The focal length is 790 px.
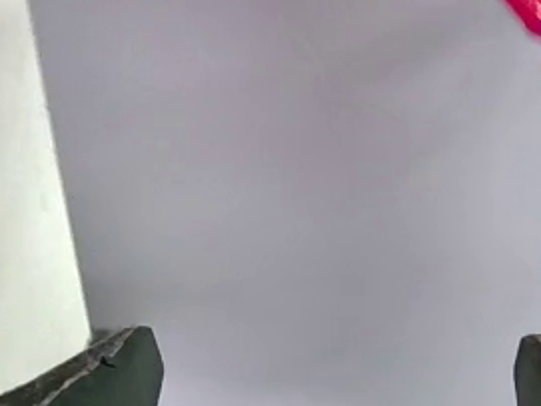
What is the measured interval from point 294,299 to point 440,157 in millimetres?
129

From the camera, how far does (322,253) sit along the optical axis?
1.608ft

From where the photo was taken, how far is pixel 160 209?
473 millimetres

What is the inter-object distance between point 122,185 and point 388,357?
206mm

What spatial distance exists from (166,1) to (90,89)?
63 mm

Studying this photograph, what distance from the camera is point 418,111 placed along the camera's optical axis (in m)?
0.460

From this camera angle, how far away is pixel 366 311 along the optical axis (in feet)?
1.661

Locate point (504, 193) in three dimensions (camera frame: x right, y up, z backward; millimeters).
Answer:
(146, 6, -478)

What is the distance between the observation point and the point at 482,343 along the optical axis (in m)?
0.516

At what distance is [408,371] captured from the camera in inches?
20.60

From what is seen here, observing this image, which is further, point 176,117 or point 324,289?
point 324,289

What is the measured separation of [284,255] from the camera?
489 millimetres

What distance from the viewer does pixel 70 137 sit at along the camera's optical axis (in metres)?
0.452

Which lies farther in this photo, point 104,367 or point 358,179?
point 358,179

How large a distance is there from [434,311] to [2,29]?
316mm

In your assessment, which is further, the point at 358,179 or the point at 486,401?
the point at 486,401

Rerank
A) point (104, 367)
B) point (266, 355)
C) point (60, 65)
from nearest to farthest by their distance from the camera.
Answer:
point (104, 367)
point (60, 65)
point (266, 355)

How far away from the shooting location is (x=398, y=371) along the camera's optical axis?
20.60 inches

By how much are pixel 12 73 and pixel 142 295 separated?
0.208 meters

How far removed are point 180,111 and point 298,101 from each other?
66 millimetres

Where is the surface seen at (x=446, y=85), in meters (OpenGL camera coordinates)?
(0.103, 0.068, -0.455)

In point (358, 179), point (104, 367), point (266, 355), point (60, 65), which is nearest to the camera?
point (104, 367)

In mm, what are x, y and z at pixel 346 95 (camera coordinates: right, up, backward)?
(45, 61, -454)
